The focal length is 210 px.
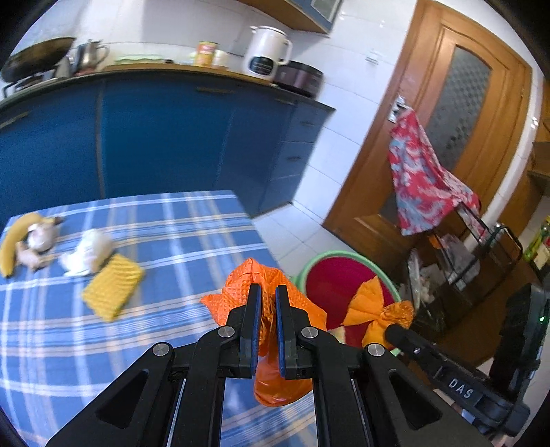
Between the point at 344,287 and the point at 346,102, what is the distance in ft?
3.794

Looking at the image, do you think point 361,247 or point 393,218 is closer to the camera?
point 393,218

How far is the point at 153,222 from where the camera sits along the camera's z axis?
31.5 cm

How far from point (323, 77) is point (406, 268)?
1246 millimetres

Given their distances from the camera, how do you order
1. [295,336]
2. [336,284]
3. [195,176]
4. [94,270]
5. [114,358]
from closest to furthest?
[295,336] < [114,358] < [94,270] < [336,284] < [195,176]

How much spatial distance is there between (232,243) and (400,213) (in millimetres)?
918

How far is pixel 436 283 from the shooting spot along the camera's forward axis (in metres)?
0.853

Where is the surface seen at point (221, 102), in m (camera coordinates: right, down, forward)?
(-0.166, -0.453, 0.614)

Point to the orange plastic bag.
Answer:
[264,309]

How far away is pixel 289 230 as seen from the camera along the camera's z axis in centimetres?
136.6

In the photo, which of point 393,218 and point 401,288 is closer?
point 401,288

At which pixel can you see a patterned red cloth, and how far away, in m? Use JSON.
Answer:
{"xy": [422, 179], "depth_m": 0.790}

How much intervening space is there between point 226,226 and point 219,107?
50.4cm

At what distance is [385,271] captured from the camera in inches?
50.44

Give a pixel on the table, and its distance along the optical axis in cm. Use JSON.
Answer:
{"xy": [179, 234], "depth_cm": 31.5}

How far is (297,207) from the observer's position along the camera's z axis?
1590 millimetres

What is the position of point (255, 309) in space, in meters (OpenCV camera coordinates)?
(-0.007, 0.033, 0.090)

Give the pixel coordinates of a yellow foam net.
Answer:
(113, 285)

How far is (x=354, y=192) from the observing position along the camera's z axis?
1.254 metres

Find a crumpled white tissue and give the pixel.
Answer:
(87, 254)

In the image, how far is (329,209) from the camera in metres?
1.442

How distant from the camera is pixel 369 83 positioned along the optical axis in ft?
3.035

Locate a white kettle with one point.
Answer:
[266,51]
